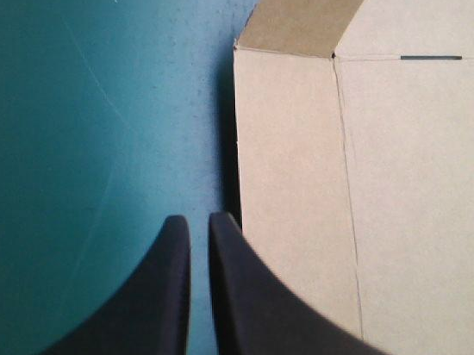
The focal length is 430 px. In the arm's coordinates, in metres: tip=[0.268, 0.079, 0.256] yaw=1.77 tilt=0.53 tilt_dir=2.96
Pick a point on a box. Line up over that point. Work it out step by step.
Box: at (354, 47)
Spot straight below the gripper: (141, 213)
Offset right in the picture ≈ 0.179 m
Offset up in the picture ≈ 0.131 m
Picture right, in the arm's axes = (cos(yaw), sin(yaw)) = (cos(1.77), sin(1.77)) = (-0.198, 0.980)
Picture up, in the arm's axes = (-sin(yaw), cos(yaw)) = (-0.980, -0.198)
Move = offset right * picture right + offset up * picture up = 0.179 * (-0.198, 0.980) + 0.131 * (-0.980, -0.198) = (-0.164, 0.149) m
Goal = tip + move = (0.268, 0.079) + (-0.164, 0.149) = (0.104, 0.228) m
Distance to move = sqrt((-0.164)^2 + 0.149^2) = 0.222 m
Already lined up (within 0.02 m)? 0.222 >= 0.02, so no
